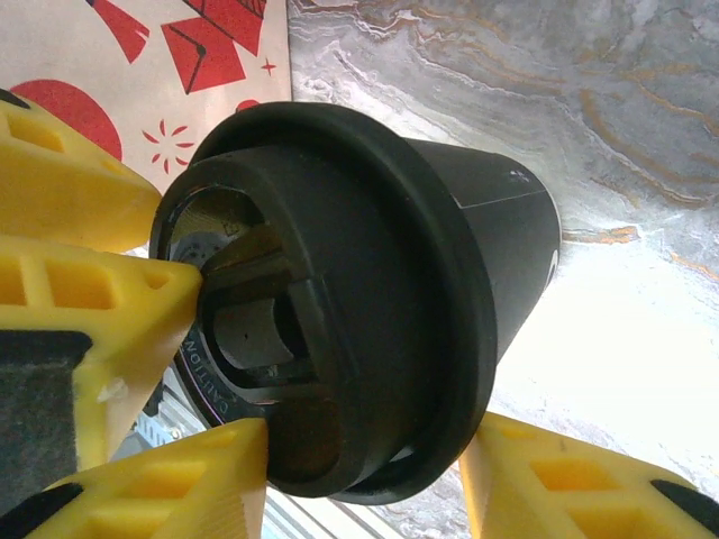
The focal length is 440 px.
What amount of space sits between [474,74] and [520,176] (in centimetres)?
5.4

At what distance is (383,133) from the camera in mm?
76

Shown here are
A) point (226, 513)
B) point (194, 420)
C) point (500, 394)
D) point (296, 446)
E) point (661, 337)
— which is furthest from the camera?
point (194, 420)

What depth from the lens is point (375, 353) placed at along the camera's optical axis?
66mm

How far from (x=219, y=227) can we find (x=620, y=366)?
150 mm

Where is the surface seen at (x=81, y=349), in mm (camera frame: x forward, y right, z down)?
(61, -39, 11)

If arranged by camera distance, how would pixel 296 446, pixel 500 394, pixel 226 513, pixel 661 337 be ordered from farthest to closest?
pixel 500 394 > pixel 661 337 > pixel 296 446 > pixel 226 513

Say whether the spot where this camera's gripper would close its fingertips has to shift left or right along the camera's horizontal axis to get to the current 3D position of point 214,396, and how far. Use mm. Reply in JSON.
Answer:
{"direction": "left", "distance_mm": 35}

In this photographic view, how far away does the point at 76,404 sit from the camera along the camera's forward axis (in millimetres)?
64

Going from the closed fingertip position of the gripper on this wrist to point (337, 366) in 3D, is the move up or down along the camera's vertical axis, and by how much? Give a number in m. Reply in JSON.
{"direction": "up", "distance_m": 0.021}

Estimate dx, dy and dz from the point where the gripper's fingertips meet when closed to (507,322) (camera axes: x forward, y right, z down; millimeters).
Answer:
(11, 34, -23)

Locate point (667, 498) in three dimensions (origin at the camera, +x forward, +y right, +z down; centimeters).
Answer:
(5.8, 4.1, 3.1)

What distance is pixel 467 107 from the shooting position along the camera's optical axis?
173mm

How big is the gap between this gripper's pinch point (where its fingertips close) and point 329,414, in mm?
20

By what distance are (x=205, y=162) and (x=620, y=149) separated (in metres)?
0.13

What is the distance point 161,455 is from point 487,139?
152 mm

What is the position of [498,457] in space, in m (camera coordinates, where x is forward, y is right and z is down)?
(0.070, 0.022, 0.030)

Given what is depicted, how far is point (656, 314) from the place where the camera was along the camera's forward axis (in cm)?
15.0

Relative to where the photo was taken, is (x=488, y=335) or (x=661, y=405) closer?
(x=488, y=335)

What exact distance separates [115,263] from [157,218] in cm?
2.3

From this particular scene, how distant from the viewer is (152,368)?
0.267 feet

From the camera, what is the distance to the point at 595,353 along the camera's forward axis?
16.5cm

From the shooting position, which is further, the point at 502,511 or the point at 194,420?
the point at 194,420

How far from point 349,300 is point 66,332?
0.04 m

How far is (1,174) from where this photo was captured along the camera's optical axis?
8.6 centimetres

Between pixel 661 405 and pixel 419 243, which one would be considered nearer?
pixel 419 243

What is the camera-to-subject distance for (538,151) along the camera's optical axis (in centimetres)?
16.1
